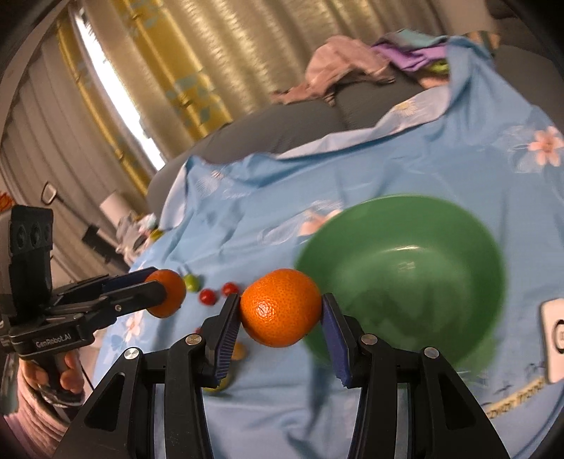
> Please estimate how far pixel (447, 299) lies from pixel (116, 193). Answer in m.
About 1.482 metres apart.
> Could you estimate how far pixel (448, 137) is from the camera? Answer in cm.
The camera is 36.0 centimetres from pixel (448, 137).
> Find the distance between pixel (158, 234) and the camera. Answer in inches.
Estimated at 31.2 inches.
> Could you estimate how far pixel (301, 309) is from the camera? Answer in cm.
Close to 9.9 centimetres.
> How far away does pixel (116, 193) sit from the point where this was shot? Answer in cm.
Somewhere near 101.3 centimetres.
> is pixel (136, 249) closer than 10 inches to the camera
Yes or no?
no
